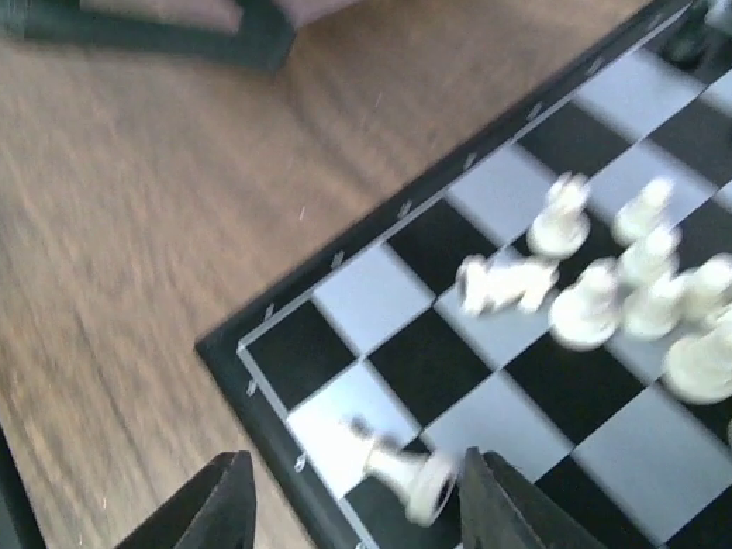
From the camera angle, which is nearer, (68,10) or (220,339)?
(68,10)

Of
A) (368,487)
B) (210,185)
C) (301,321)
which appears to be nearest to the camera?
(368,487)

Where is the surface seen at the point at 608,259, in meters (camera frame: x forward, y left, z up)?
(0.185, -0.081, 0.005)

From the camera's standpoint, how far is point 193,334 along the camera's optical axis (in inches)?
8.70

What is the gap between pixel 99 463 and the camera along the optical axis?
204 millimetres

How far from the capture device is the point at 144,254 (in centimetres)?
24.3

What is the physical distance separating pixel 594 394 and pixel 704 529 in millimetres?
43

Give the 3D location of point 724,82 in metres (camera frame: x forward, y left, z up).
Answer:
(0.208, -0.133, 0.071)

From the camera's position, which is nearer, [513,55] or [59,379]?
[59,379]

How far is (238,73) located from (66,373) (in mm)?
167

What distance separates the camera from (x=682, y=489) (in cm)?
15.2

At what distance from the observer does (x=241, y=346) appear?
19.7cm

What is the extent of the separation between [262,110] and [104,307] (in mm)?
118

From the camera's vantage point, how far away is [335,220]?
232mm

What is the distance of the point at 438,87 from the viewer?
0.253 metres

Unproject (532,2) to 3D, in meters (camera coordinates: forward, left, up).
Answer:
(0.266, -0.079, 0.130)

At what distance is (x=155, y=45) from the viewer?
0.147 metres

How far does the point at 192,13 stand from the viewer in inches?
10.40

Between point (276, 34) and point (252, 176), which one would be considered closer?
point (276, 34)

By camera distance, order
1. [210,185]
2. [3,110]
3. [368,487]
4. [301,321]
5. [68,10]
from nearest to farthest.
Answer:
[68,10]
[368,487]
[301,321]
[210,185]
[3,110]

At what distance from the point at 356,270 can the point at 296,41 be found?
149 mm

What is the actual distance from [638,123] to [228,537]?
0.655 ft
